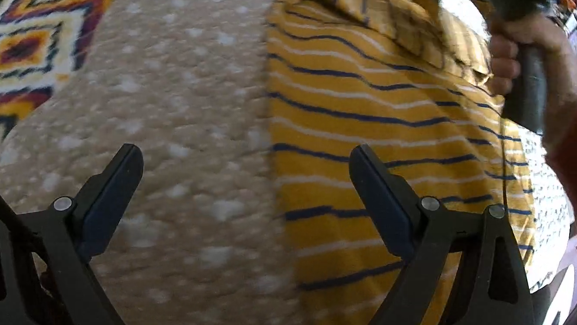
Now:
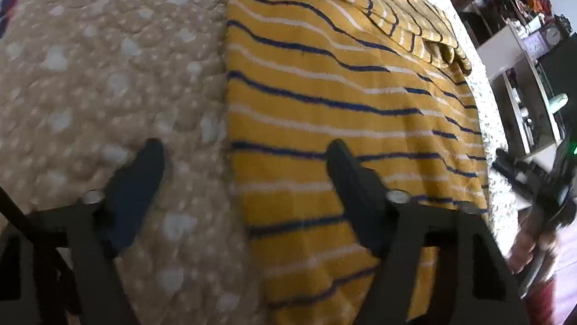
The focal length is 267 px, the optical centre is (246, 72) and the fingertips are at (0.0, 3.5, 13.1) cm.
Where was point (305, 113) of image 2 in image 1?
[338, 126]
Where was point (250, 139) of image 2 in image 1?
[289, 144]
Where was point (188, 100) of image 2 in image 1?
[237, 116]
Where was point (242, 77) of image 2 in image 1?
[282, 97]
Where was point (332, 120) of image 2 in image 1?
[363, 131]
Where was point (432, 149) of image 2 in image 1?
[465, 153]
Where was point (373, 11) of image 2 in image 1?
[401, 38]
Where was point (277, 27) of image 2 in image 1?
[310, 58]
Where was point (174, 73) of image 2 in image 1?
[225, 96]
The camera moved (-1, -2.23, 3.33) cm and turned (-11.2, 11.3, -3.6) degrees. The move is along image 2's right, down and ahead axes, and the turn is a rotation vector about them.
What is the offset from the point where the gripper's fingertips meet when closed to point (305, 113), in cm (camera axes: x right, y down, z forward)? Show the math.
Match in image 1: (338, 126)
Lens distortion: small
Corrected for the turn = (338, 126) rotated by (11.2, -11.3, 3.6) degrees = (279, 75)
Disparity in y = 75 - 113 = -38 px
Pixels from centre = 75 - 72 = 3 px
Depth = (focal length * move down - pixels from centre * move ahead) / disparity = (267 * (-2.23) - 3 * 3.33) / (-38) = (-595.41 - 9.99) / (-38) = -605.4 / (-38) = 15.9 cm
Right of the camera = (x - centre x) * depth / focal length = (305 - 246) * 15.9 / 267 = 3.5 cm
Down from the camera = (y - centre y) * depth / focal length = (113 - 72) * 15.9 / 267 = 2.4 cm
Offset = (right, down, depth) - fingertips = (3.5, 2.4, 15.9) - (0.0, 3.5, 13.1) = (3.5, -1.1, 2.8) cm
Is that point where the fingertips would close? no
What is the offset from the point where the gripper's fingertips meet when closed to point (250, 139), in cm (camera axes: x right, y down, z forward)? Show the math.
Match in image 1: (289, 144)
Lens distortion: small
Corrected for the turn = (289, 144) rotated by (11.2, -11.3, 3.6) degrees = (233, 90)
Disparity in y = 90 - 139 = -49 px
Pixels from centre = 90 - 72 = 18 px
Depth = (focal length * move down - pixels from centre * move ahead) / disparity = (267 * (-2.23) - 18 * 3.33) / (-49) = (-595.41 - 59.94) / (-49) = -655.35 / (-49) = 13.4 cm
Right of the camera = (x - centre x) * depth / focal length = (250 - 246) * 13.4 / 267 = 0.2 cm
Down from the camera = (y - centre y) * depth / focal length = (139 - 72) * 13.4 / 267 = 3.4 cm
Offset = (right, down, depth) - fingertips = (0.2, 3.4, 13.4) - (0.0, 3.5, 13.1) = (0.2, -0.1, 0.3) cm
Is that point where the fingertips would close? yes
